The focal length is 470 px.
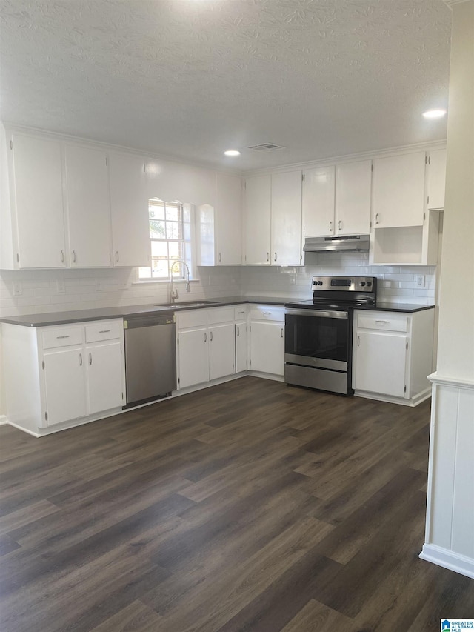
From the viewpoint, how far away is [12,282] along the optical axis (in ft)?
13.3

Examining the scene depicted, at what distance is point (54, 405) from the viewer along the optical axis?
3795 millimetres

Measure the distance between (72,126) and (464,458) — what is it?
11.9ft

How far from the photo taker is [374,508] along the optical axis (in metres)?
2.67

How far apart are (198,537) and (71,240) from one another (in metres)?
2.81

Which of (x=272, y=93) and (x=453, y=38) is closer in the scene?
(x=453, y=38)

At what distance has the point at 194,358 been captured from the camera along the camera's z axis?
498 centimetres

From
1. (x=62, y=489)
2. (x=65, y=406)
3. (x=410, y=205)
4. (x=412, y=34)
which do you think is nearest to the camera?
(x=412, y=34)

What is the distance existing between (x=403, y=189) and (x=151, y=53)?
9.76 ft

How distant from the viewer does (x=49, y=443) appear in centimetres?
364

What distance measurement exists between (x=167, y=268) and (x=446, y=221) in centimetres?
379

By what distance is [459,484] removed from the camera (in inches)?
83.5

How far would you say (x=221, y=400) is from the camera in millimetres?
4742

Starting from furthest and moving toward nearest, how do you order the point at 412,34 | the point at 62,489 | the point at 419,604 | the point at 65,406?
the point at 65,406 > the point at 62,489 > the point at 412,34 > the point at 419,604

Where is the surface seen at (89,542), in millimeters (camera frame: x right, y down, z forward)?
(-746, 1149, 2377)

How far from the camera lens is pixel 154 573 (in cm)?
213

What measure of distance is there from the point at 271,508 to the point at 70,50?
107 inches

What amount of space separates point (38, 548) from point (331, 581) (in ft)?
4.68

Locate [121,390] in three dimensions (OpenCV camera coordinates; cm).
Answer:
(-105, 68, 429)

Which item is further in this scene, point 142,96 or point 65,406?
point 65,406

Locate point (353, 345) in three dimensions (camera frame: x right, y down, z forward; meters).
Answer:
(1.18, 0.30, 4.75)

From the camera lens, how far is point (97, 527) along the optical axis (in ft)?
8.23

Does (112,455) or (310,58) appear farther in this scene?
(112,455)
